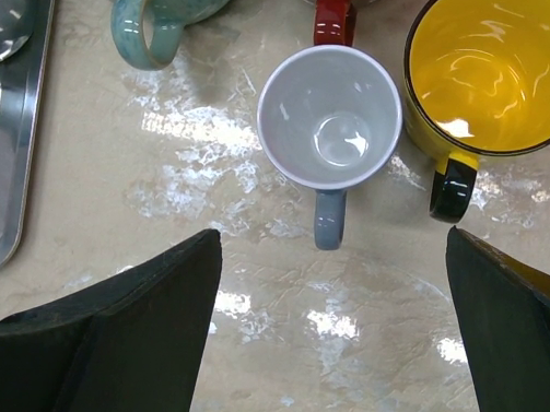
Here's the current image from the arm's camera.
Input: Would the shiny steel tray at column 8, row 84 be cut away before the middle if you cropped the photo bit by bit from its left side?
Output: yes
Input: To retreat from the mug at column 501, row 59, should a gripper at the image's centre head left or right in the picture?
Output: left
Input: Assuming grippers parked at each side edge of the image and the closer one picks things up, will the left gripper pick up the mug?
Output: no
